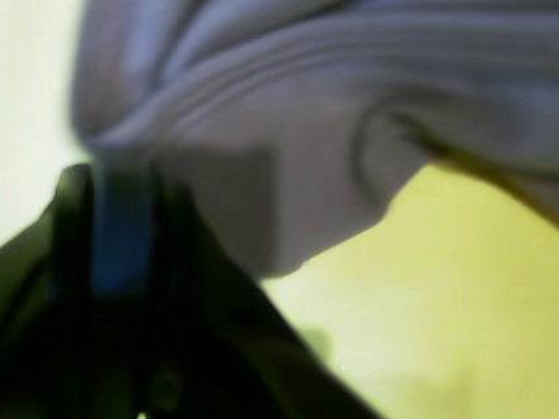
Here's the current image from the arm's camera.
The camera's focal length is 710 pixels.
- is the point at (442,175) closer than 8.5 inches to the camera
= yes
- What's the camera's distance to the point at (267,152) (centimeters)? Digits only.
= 13.4
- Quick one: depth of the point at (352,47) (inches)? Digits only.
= 5.4
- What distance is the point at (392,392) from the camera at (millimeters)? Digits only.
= 147
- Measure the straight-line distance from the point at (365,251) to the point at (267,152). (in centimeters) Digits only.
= 2.9
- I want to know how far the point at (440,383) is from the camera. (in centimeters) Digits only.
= 14.9
